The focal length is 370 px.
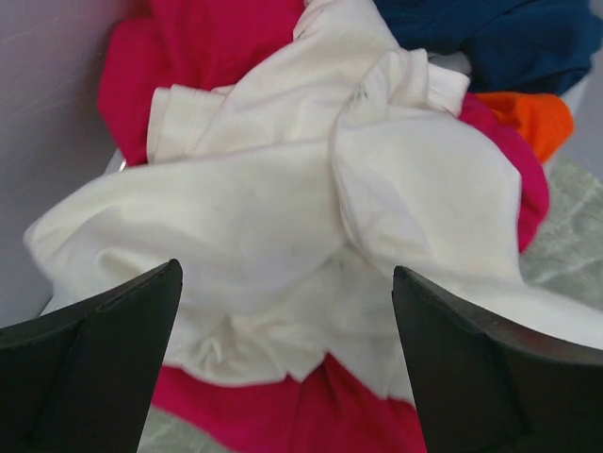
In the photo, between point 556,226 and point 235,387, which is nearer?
point 235,387

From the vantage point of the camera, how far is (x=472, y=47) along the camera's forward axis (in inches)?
10.35

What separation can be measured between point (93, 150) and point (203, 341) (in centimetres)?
15.8

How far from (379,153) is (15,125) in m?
0.195

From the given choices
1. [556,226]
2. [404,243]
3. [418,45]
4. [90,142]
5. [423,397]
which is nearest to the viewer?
[423,397]

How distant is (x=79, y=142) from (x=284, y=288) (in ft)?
0.556

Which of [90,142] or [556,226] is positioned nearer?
[90,142]

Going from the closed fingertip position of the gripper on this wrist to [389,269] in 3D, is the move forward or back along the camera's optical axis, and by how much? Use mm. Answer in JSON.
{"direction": "forward", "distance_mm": 45}

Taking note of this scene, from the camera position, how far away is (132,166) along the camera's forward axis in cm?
22.1

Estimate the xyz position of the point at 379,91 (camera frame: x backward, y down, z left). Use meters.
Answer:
(-0.205, -0.077, -0.044)

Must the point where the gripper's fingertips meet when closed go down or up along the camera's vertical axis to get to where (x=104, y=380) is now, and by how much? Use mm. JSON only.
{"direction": "down", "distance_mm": 21}

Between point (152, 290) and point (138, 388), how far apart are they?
3.0 cm

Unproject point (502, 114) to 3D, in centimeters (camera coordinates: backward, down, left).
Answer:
(-25.4, -7.9, -14.1)

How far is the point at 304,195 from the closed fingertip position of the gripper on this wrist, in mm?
66

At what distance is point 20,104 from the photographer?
0.190m

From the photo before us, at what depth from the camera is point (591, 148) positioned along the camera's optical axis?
34.8cm

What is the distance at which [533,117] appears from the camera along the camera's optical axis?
0.795 feet

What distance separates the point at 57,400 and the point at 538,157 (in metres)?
0.280

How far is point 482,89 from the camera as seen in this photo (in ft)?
0.908

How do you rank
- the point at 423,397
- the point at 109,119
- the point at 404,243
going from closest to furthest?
the point at 423,397, the point at 404,243, the point at 109,119

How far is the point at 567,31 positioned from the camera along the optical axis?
232mm

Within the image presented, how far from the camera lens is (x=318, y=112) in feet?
0.680

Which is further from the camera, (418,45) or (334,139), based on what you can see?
(418,45)

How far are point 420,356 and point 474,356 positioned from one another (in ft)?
0.122

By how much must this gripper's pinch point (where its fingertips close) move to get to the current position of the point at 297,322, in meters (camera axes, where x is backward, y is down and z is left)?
(-0.077, 0.040, -0.004)

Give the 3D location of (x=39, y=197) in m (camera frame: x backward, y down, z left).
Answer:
(-0.241, -0.021, 0.172)

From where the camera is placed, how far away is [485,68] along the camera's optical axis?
0.266m
